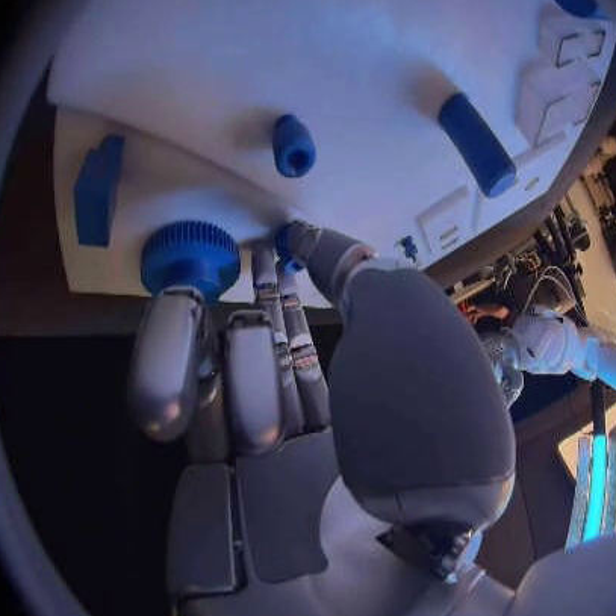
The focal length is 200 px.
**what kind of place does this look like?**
it looks like a robotics workspace or lab with equipment in the background.

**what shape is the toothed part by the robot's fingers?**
round, like a gear

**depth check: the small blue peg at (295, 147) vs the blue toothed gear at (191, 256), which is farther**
The blue toothed gear.

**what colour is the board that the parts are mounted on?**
white

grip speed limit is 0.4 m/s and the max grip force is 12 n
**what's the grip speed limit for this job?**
the grip speed limit is 0.4 m/s.

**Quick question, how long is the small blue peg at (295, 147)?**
About 0.018 m.

